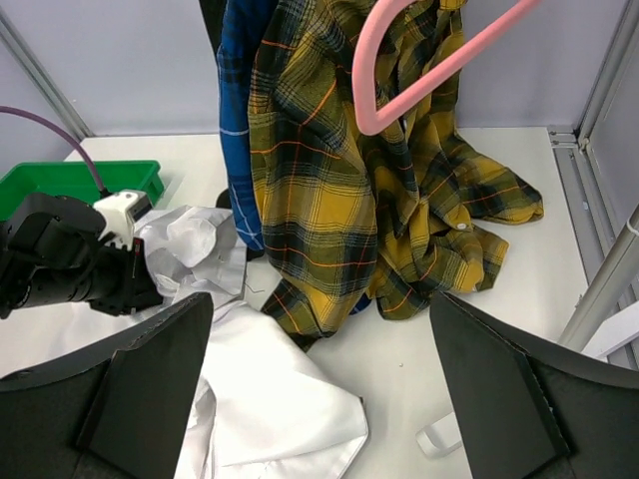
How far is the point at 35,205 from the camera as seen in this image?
0.362 metres

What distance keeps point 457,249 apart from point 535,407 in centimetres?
48.0

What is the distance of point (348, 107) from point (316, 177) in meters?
0.073

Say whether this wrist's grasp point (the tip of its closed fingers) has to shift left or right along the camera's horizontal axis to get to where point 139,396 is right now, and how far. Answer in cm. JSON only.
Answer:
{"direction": "left", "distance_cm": 4.1}

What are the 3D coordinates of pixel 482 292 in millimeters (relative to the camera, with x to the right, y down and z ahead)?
(224, 69, 549)

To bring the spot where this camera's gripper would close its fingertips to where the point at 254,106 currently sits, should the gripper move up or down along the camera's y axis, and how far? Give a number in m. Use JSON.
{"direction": "up", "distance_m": 0.125}

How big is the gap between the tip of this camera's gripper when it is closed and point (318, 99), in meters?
0.204

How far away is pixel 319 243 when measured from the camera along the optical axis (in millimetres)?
421

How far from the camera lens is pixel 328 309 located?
46.7 centimetres

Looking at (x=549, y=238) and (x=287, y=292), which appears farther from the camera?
(x=549, y=238)

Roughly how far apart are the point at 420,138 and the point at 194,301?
0.569m

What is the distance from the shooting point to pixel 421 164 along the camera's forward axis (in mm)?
606

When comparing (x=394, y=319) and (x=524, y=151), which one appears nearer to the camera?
(x=394, y=319)

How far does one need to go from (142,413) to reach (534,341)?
95mm

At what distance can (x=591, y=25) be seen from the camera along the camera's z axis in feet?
2.067

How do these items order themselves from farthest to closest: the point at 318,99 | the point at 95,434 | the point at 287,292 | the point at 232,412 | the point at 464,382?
the point at 287,292 → the point at 232,412 → the point at 318,99 → the point at 464,382 → the point at 95,434

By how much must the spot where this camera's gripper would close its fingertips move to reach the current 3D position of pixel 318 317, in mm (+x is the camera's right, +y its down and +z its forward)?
(-5, 72, 336)

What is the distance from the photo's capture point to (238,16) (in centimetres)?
28.7

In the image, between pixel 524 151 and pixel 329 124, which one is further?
pixel 524 151

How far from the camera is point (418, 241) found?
0.492m

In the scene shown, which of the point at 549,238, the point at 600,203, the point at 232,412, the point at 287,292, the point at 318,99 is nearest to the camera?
the point at 318,99

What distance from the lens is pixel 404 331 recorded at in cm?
53.0

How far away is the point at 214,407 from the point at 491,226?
485mm

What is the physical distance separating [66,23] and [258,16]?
77.5 cm

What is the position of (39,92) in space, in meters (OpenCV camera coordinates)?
(-0.690, -0.368, 0.939)

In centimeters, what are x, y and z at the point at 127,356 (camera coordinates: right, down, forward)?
(-4.3, 2.5, 8.6)

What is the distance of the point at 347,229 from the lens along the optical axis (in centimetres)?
41.6
